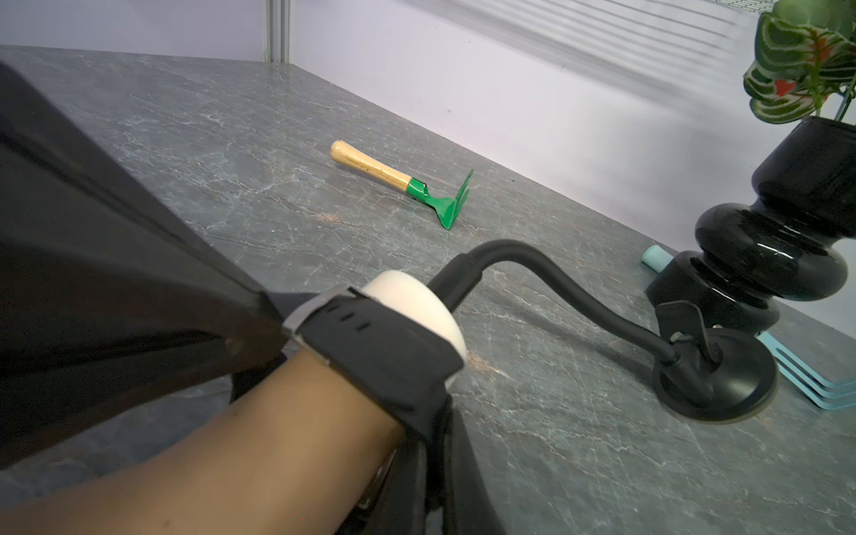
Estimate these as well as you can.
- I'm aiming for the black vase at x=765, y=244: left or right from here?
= right
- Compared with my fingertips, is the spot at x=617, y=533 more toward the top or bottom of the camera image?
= bottom
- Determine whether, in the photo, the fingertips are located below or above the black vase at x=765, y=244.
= below
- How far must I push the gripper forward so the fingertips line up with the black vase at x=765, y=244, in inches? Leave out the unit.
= 6.7
